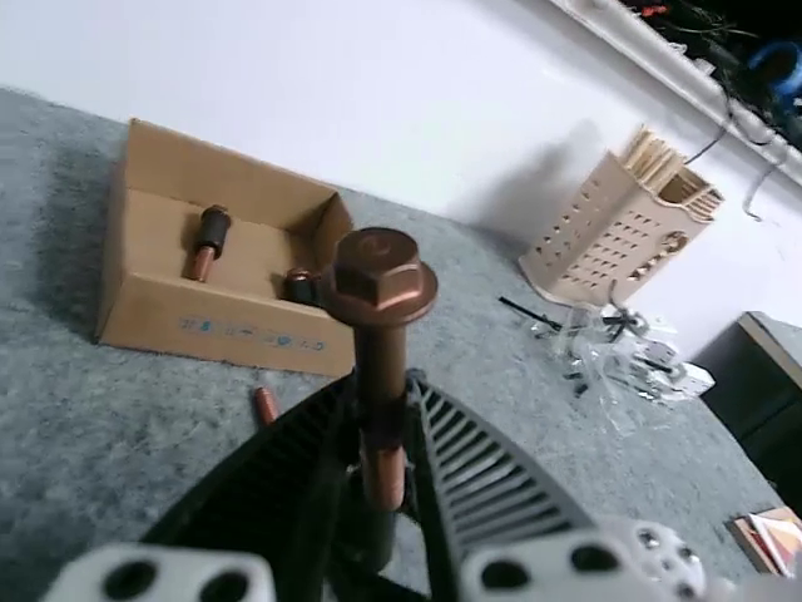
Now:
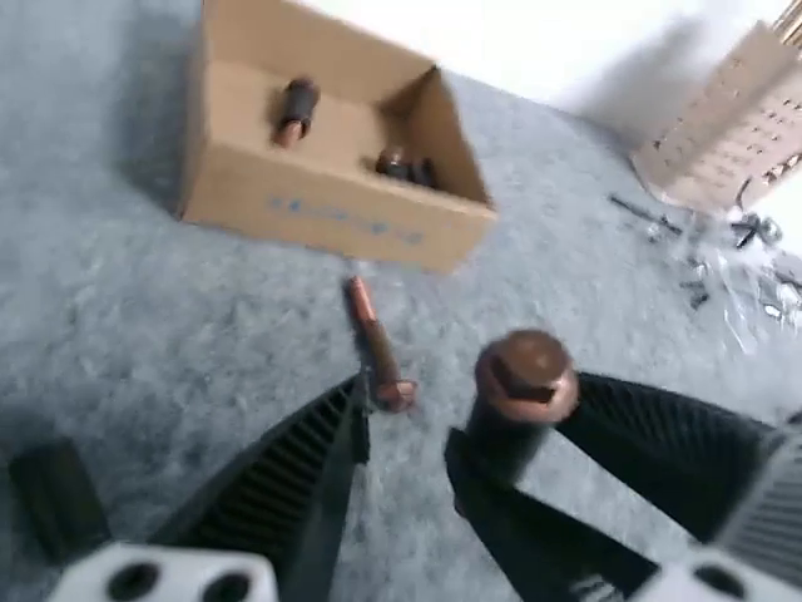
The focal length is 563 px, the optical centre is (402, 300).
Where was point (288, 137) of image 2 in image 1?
[201, 262]
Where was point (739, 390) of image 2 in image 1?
[620, 468]
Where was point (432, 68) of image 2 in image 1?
[334, 195]
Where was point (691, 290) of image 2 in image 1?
[573, 380]
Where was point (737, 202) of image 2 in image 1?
[609, 299]
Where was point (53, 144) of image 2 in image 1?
out of view
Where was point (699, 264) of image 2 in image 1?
[578, 355]
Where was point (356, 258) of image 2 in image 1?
[263, 369]
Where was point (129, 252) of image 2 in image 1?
[46, 377]
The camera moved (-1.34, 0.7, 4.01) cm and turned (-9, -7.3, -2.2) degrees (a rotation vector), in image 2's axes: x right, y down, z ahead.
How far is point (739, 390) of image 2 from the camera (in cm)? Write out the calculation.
Match in image 1: (620, 468)
Lens distortion: small
Corrected for the turn = (620, 468) rotated by (9, 7.3, 2.2) degrees = (692, 392)
Disparity in x = 692 - 739 = -47 px
Pixels from centre = 692 - 402 = 290 px
Depth = (focal length · move right - pixels from centre · move ahead) / disparity = (563 · (-1.34) - 290 · 4.01) / (-47) = (-754.42 - 1162.9) / (-47) = -1917.32 / (-47) = 40.8 cm
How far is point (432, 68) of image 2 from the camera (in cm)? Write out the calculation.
Match in image 1: (334, 195)
Lens distortion: small
Corrected for the turn = (334, 195) rotated by (9, 7.3, 2.2) degrees = (411, 100)
Disparity in y = 100 - 68 = 32 px
Pixels from centre = 100 - 300 = -200 px
Depth = (focal length · move down - pixels from centre · move ahead) / disparity = (563 · 0.7 - (-200) · 4.01) / 32 = (394.1 - (-802)) / 32 = 1196.1 / 32 = 37.4 cm
